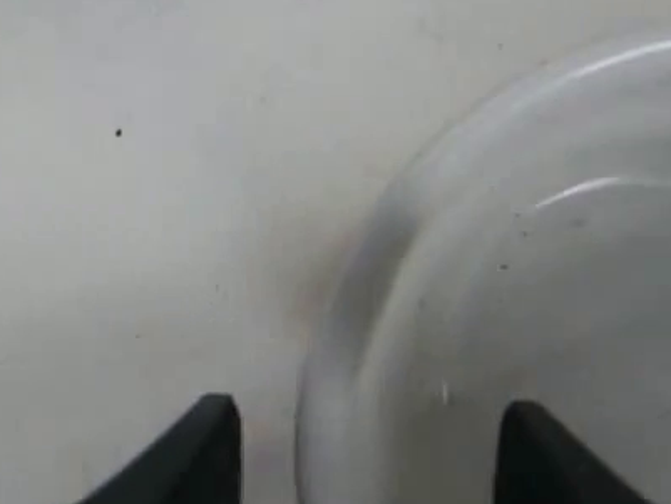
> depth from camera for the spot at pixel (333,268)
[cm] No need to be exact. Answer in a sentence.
From the lens, the spot at pixel (333,268) is about 17 centimetres away.
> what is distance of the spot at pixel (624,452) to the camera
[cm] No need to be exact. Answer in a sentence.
The range from the camera to the spot at pixel (624,452) is 17 centimetres.
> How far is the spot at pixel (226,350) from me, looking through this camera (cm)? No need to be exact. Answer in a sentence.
The estimated depth of the spot at pixel (226,350) from the camera is 18 centimetres.
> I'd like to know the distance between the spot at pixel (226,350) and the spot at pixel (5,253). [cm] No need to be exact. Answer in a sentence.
The actual distance between the spot at pixel (226,350) and the spot at pixel (5,253) is close to 5 centimetres.
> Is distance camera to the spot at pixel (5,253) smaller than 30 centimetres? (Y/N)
Y.
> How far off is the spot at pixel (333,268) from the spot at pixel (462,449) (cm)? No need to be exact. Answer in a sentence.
The distance of the spot at pixel (462,449) from the spot at pixel (333,268) is about 5 centimetres.
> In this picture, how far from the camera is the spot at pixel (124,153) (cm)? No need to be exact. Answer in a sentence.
The depth of the spot at pixel (124,153) is 17 centimetres.
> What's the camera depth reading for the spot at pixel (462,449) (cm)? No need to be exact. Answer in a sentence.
The spot at pixel (462,449) appears at a camera distance of 17 centimetres.
